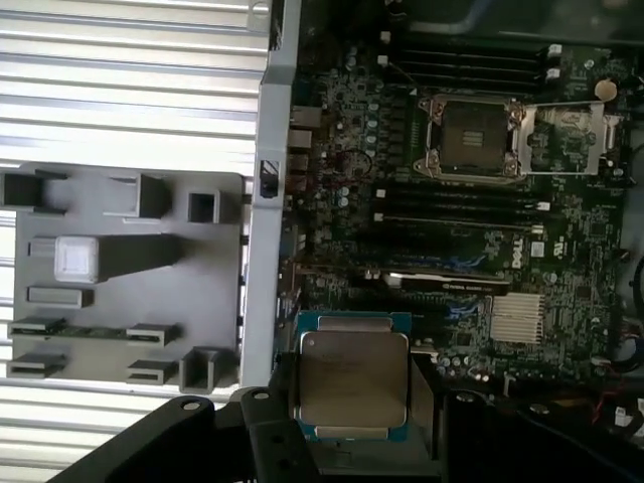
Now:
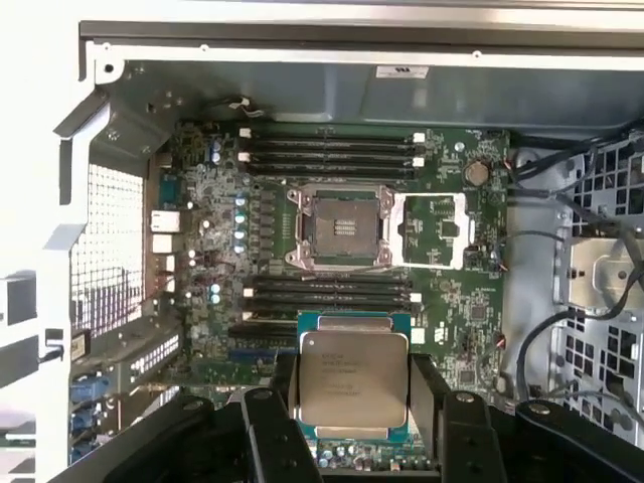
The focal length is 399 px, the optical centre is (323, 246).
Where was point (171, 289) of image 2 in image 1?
[303, 188]
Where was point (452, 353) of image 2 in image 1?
[570, 268]
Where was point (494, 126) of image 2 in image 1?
[626, 43]
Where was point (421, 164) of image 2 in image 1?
[556, 75]
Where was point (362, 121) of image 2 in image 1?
[496, 34]
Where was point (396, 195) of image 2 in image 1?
[527, 107]
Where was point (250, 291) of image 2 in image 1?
[382, 192]
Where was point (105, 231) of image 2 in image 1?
hidden
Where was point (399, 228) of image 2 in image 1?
[528, 140]
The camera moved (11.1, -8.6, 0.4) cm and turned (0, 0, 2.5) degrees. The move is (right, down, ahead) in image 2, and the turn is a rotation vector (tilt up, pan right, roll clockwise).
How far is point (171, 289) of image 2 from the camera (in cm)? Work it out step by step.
In image 1: (303, 188)
Lens distortion: small
Corrected for the turn = (303, 188) rotated by (0, 0, -2.5) degrees = (300, 189)
Disparity in x = 300 − 171 = 129 px
Pixels from centre = 300 − 323 = -23 px
Depth = (focal length × move right − pixels from centre × move ahead) ÷ disparity = (399 × 11.1 − (-23) × 0.4) ÷ 129 = (4428.9 − (-9.2)) ÷ 129 = 4438.1 ÷ 129 = 34.4 cm
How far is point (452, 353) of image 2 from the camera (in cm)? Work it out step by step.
In image 1: (570, 268)
Lens distortion: small
Corrected for the turn = (570, 268) rotated by (0, 0, -2.5) degrees = (571, 257)
Disparity in x = 571 − 452 = 119 px
Pixels from centre = 571 − 323 = 248 px
Depth = (focal length × move right − pixels from centre × move ahead) ÷ disparity = (399 × 11.1 − 248 × 0.4) ÷ 119 = (4428.9 − 99.2) ÷ 119 = 4329.7 ÷ 119 = 36.4 cm
